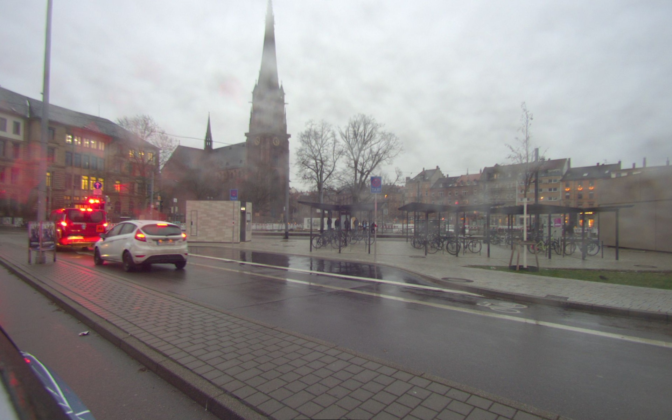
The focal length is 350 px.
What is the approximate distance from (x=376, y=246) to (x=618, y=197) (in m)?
16.3

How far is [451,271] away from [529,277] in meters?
2.16

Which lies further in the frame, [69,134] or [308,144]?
[69,134]

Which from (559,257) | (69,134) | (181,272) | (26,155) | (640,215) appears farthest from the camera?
(69,134)

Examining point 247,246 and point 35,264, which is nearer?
point 35,264

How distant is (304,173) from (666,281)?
54587 millimetres

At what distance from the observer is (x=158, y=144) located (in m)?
64.2

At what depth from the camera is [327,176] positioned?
66.9m

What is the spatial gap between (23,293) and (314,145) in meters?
59.7

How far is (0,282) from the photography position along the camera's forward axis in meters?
8.28

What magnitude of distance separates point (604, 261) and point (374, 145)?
49.6 metres

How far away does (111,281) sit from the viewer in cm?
765

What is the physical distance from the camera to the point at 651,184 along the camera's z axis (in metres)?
20.3

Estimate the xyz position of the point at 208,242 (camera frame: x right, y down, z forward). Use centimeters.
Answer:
(-823, 216, 2339)

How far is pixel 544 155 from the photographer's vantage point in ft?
39.2

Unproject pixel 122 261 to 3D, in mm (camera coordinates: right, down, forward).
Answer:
(-5954, 1463, 9977)

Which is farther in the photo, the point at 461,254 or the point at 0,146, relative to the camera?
the point at 0,146

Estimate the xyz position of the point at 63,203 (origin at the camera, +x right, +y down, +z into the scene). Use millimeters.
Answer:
(-43839, -926, 57314)

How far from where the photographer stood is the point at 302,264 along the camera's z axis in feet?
41.5

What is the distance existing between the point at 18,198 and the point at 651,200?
86208mm

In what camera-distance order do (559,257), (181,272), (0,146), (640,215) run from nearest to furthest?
(181,272) → (559,257) → (640,215) → (0,146)

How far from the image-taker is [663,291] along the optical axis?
314 inches

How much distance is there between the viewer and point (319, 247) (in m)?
19.7
